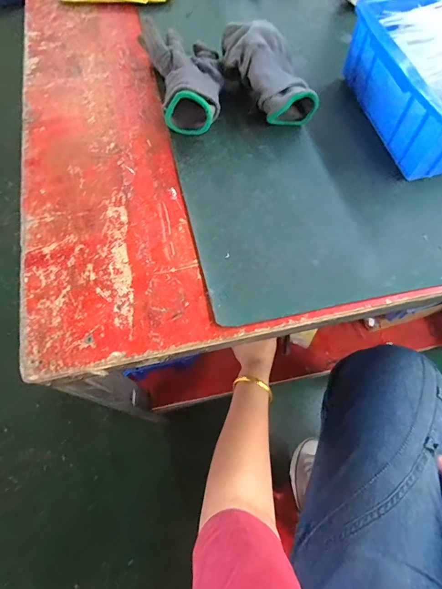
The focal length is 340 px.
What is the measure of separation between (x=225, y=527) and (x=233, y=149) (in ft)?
1.285

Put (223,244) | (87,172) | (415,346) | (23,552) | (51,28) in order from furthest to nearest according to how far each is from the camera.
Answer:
(23,552)
(415,346)
(51,28)
(87,172)
(223,244)

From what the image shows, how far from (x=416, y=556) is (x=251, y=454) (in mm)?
196

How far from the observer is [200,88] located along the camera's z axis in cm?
37.6

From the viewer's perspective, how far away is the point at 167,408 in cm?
67.1

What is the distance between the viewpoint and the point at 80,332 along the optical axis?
318 mm

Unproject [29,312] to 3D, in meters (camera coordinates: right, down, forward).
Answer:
(-0.185, 0.017, 0.327)

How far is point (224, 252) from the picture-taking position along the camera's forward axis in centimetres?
34.9

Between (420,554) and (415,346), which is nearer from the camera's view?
(420,554)

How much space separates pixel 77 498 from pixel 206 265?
909mm

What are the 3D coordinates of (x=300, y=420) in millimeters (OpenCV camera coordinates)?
(221, 353, 949)

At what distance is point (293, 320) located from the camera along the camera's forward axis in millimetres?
323

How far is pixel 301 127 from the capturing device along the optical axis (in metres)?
0.417

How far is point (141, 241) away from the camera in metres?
0.358

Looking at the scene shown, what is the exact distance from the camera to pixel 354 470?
1.308 ft

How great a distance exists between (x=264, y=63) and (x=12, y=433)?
3.701 ft

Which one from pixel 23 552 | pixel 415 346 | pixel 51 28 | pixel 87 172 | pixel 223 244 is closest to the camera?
pixel 223 244

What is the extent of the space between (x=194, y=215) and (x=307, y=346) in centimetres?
46.2

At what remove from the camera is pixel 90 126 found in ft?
1.402

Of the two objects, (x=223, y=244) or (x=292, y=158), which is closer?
(x=223, y=244)

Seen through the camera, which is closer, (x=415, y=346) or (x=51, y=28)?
(x=51, y=28)

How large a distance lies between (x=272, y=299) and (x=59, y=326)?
20.5 cm

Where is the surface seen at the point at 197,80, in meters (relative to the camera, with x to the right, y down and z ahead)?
(-0.027, -0.242, 0.384)
